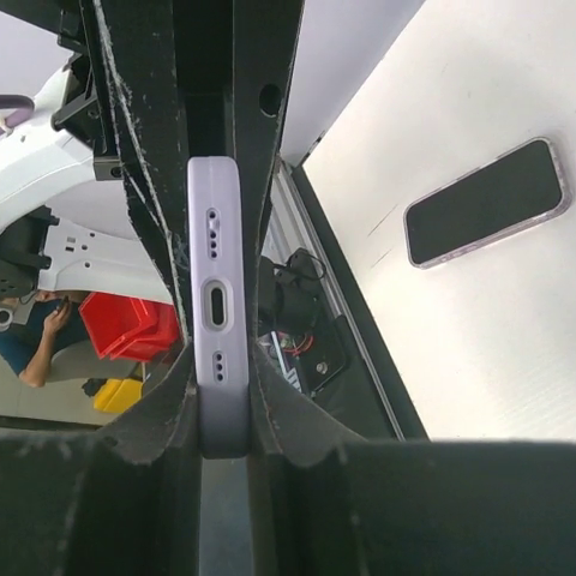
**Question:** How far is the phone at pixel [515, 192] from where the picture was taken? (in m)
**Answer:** 0.403 m

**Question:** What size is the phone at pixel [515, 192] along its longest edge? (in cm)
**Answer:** 14.9 cm

